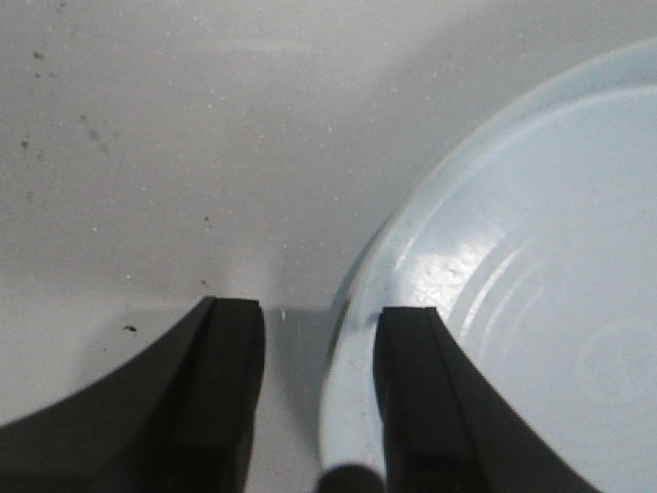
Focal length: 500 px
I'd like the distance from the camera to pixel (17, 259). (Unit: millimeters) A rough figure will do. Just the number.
125
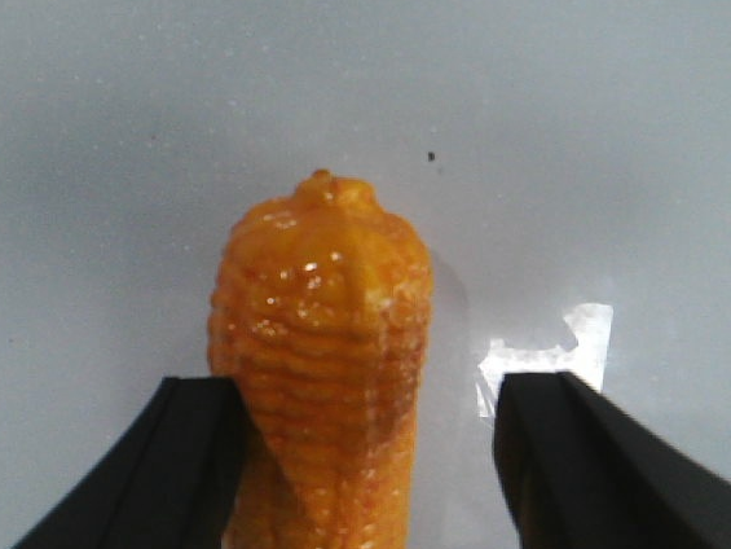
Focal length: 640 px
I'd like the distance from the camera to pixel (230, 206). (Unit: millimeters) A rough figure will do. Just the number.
154
